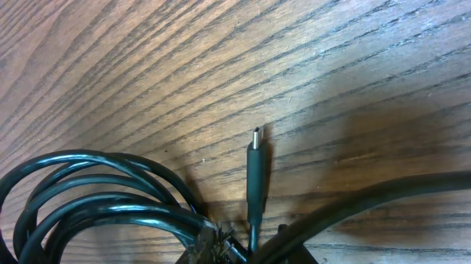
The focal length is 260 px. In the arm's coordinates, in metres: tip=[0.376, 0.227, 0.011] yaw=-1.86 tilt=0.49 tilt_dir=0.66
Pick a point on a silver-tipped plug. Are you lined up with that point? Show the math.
Silver-tipped plug: at (255, 168)
Spot straight below the gripper: (270, 215)
Offset right in the picture ≈ -0.005 m
Offset up in the picture ≈ 0.021 m
Picture right, in the arm's axes = (cos(yaw), sin(yaw)) = (cos(-1.86), sin(-1.86)) = (-0.285, -0.958)
Picture up, in the arm's axes = (-sin(yaw), cos(yaw)) = (0.958, -0.285)
Move = offset right * picture right + offset up * picture up = -0.005 * (-0.285, -0.958) + 0.021 * (0.958, -0.285) = (0.022, -0.001) m
Target = tip + move = (0.376, 0.227) + (0.022, -0.001) = (0.398, 0.226) m
Length of the move = sqrt(0.022^2 + (-0.001)^2) = 0.022 m
Lined up (within 0.02 m)? 0.022 >= 0.02, so no
